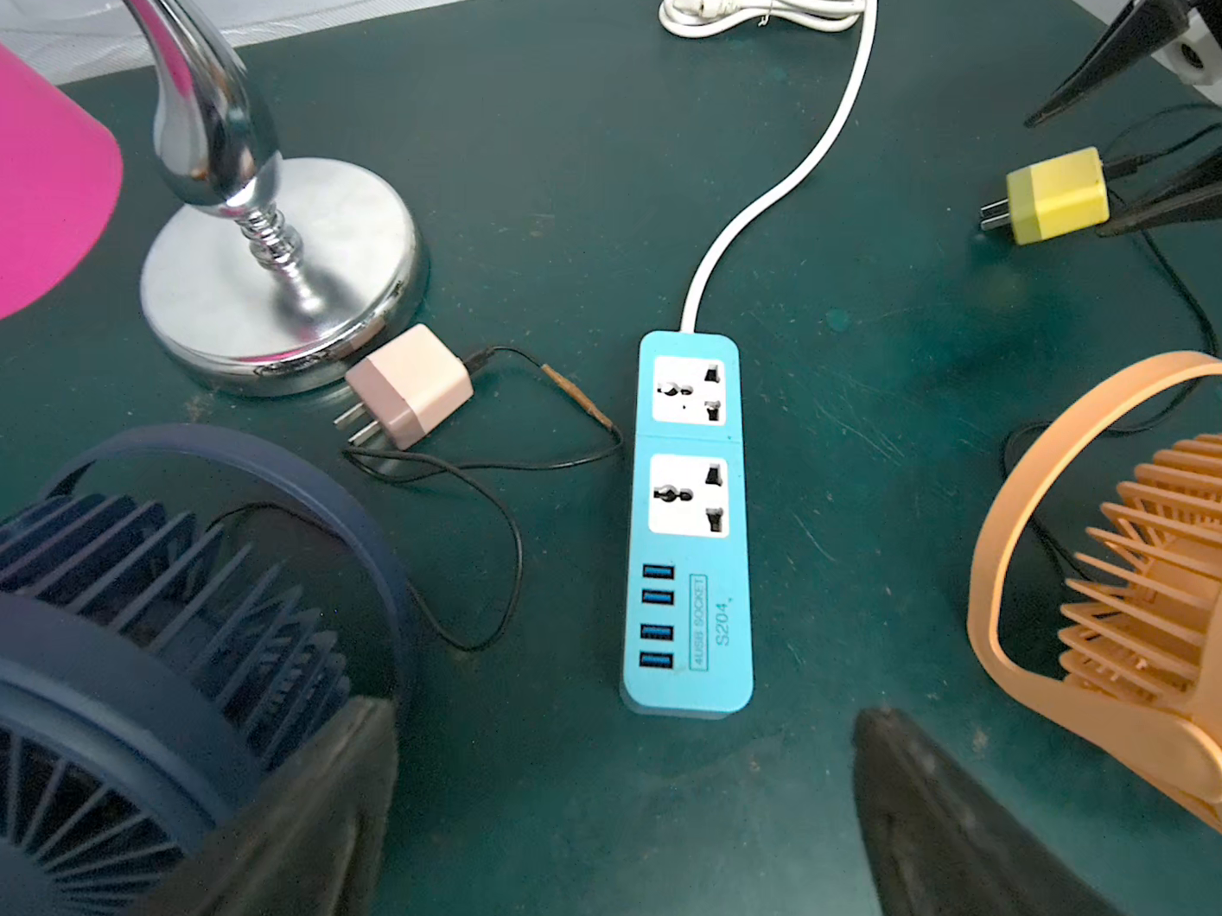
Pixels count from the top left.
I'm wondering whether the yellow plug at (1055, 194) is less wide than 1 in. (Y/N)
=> N
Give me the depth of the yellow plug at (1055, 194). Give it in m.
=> 0.315 m
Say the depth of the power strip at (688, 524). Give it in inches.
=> 9.4 in
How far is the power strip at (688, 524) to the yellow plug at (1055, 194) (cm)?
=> 27.0 cm
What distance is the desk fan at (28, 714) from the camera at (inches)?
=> 4.8 in
